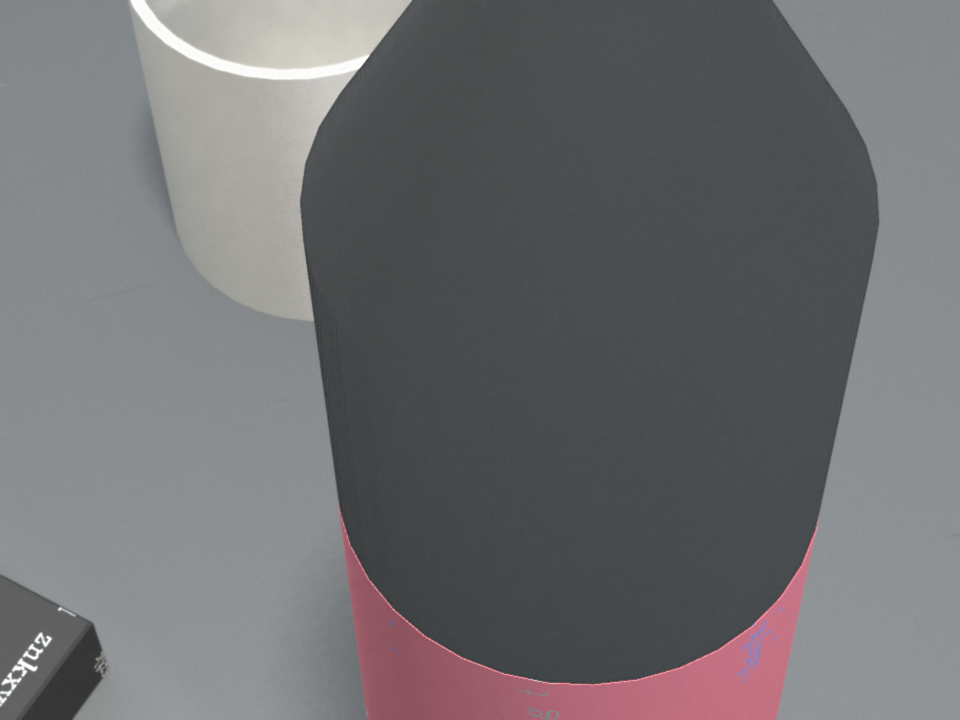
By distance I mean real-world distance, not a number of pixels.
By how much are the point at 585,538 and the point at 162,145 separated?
288 mm

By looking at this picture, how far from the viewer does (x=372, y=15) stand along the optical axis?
2.053 ft

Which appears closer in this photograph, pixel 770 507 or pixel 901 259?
pixel 770 507

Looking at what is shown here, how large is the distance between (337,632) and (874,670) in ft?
0.443

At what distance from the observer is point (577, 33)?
0.278 meters

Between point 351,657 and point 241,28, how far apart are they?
0.627ft

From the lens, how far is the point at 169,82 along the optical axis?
54.7 centimetres

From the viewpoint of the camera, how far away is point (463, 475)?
32.2cm

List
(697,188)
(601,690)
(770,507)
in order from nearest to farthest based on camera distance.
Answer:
(697,188) → (770,507) → (601,690)

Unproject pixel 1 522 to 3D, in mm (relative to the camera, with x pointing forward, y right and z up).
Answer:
(570, -126, -43)

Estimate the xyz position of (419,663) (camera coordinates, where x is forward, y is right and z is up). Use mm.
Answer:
(385, -11, -54)

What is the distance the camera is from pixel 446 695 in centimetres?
38.7

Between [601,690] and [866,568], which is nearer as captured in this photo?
[601,690]

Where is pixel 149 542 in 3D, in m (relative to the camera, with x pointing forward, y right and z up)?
(0.565, -0.086, -0.048)

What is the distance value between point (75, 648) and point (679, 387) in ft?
0.850

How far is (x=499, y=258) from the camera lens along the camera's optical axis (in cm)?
29.5

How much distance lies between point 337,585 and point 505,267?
27.4 centimetres

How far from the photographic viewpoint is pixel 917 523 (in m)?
0.564

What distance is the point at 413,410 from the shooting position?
315 millimetres

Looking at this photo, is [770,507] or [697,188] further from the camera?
[770,507]

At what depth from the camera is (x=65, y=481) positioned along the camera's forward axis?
22.70 inches

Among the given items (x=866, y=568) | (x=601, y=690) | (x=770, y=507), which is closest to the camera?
(x=770, y=507)

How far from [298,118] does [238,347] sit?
88 mm
